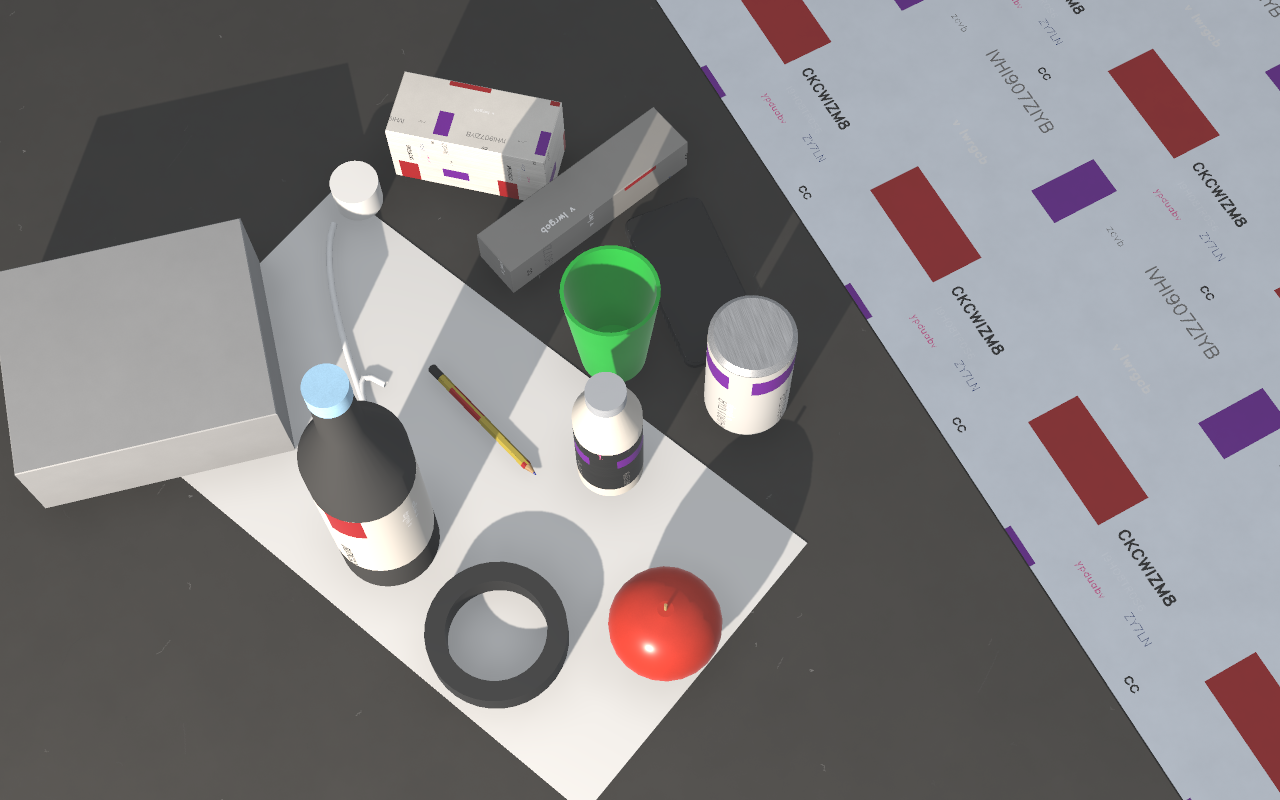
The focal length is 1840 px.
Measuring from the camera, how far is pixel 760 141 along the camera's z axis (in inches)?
93.94

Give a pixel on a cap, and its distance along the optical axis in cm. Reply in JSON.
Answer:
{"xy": [356, 190], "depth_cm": 149.3}

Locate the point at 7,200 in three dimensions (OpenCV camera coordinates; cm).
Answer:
(-52.5, -16.6, 152.7)

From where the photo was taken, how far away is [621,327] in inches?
58.00

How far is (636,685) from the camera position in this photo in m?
1.365

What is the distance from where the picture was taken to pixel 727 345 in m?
1.337

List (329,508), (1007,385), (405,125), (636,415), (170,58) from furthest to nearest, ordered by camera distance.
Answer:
(1007,385)
(170,58)
(405,125)
(636,415)
(329,508)

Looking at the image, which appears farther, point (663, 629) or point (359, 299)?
point (359, 299)

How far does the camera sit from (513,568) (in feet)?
4.511

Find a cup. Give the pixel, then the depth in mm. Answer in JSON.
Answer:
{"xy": [611, 306], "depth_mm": 1449}

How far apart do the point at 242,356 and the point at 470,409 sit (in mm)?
181

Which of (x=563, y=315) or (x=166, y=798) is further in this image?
(x=563, y=315)

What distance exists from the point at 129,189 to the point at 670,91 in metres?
0.460

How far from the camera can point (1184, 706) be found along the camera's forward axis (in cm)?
209.8

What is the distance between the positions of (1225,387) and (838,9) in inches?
28.01

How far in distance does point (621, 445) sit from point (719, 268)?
0.226m

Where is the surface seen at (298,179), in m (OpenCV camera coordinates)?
(-0.285, -0.184, 1.532)

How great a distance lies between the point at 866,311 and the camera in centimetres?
229.2

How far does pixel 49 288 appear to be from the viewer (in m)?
1.410
